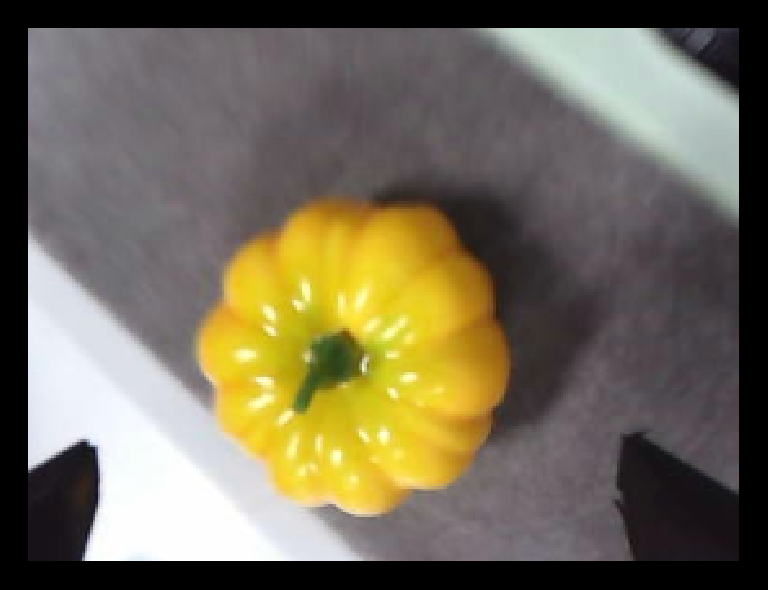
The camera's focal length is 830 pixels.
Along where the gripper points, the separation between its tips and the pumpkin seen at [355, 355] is 7.4 cm.
